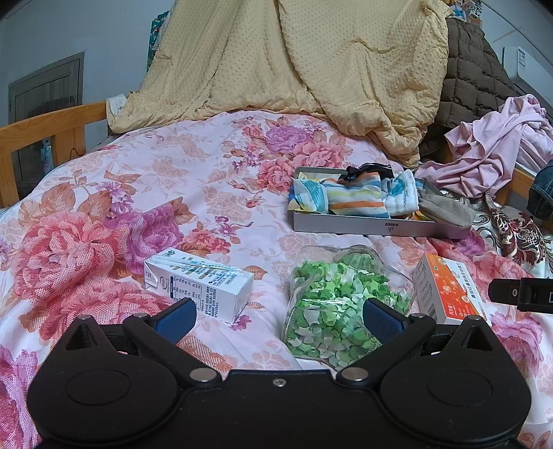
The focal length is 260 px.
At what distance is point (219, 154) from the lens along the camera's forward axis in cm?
58.7

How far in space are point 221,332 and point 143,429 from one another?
0.183 metres

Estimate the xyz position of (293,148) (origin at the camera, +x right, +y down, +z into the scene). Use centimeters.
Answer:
(3.7, -24.2, 66.9)

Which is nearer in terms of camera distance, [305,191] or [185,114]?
[305,191]

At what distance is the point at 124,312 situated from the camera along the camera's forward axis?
7.87 inches

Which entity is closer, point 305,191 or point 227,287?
point 227,287

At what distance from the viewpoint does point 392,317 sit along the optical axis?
10.7 cm

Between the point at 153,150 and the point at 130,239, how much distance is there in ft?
0.949

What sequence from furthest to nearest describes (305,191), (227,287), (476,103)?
(476,103), (305,191), (227,287)

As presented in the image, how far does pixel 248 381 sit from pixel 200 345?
0.151 metres

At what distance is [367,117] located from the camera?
2.141ft

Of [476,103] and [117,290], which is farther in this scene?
[476,103]

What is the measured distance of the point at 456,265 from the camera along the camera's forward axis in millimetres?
304

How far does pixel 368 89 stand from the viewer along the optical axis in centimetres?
80.7

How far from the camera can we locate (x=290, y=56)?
0.780m

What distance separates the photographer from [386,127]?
26.12 inches

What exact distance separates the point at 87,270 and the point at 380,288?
299mm

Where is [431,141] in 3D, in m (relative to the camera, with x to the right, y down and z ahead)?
(0.526, -0.334, 0.740)

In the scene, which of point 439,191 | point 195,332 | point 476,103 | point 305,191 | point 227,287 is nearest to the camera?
point 195,332

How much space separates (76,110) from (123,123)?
0.157 m

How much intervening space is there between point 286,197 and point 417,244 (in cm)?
27.5

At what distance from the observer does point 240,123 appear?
2.223 ft

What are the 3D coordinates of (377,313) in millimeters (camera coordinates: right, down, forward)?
(50, 38, 121)
